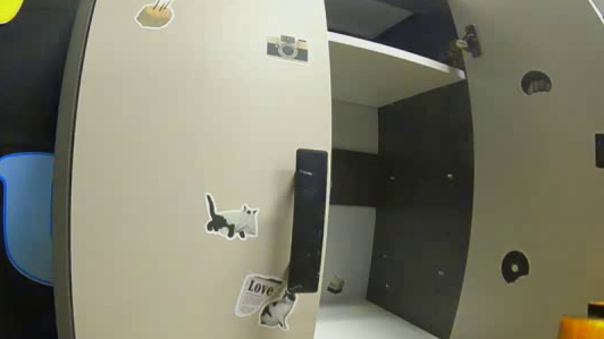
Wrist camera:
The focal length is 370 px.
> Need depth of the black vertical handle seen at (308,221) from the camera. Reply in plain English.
The depth is 12.8 inches.
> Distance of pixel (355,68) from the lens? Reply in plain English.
It's about 20.9 inches away.
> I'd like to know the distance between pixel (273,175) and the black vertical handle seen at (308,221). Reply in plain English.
Just about 2.5 inches.
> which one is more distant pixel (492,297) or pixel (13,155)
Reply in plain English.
Pixel (13,155) is the more distant one.
